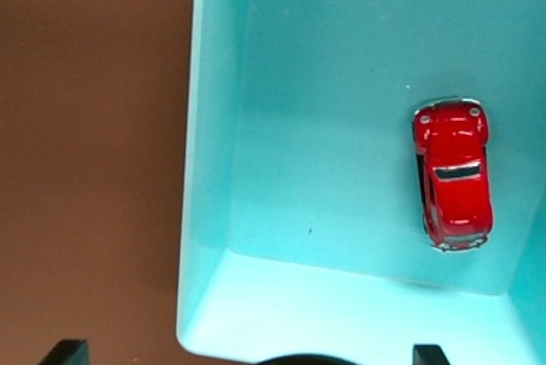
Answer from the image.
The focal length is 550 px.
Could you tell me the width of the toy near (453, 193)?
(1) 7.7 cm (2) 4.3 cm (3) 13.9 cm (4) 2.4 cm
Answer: (2) 4.3 cm
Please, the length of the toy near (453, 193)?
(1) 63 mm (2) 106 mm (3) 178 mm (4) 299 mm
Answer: (2) 106 mm
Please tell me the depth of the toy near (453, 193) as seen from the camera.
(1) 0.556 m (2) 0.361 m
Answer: (2) 0.361 m
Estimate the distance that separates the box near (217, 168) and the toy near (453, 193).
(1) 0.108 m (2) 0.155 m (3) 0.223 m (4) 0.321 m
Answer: (2) 0.155 m
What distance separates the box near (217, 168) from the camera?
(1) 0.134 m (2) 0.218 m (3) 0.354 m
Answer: (3) 0.354 m
